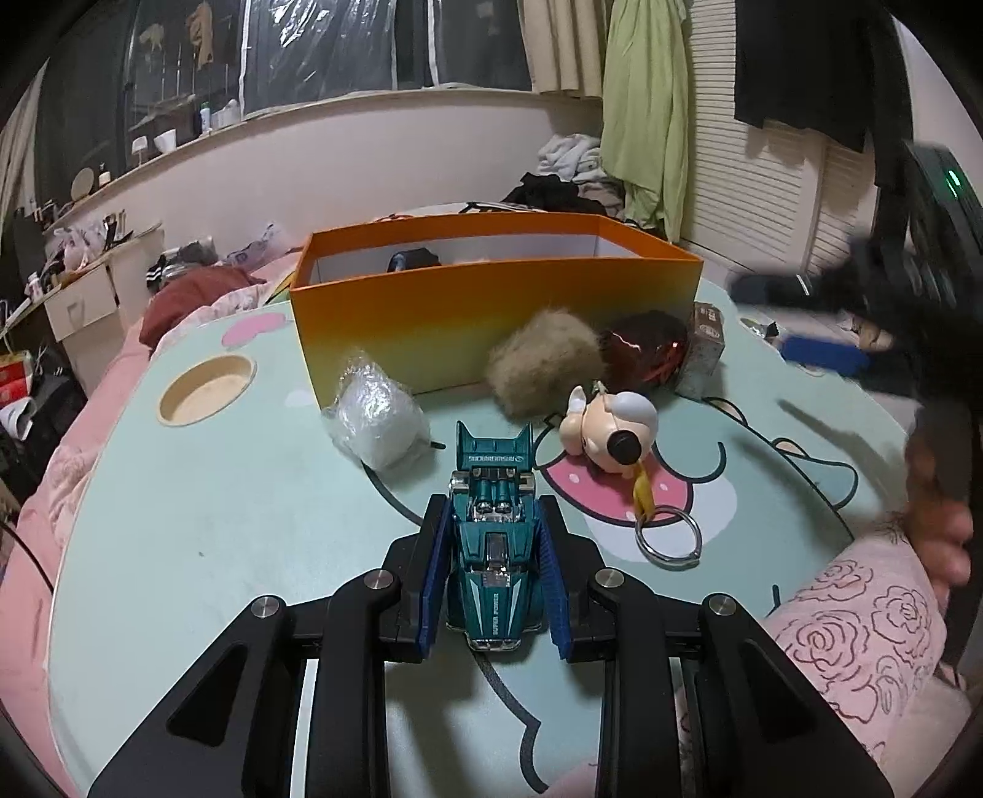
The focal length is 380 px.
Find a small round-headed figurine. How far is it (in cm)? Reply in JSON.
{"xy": [612, 428], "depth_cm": 13.5}
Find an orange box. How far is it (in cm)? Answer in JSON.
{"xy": [428, 325], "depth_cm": 16.5}
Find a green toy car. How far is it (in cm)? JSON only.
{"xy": [493, 583], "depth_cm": 9.2}
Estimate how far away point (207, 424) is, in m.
0.171
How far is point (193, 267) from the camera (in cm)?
97.4
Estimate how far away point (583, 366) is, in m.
0.164
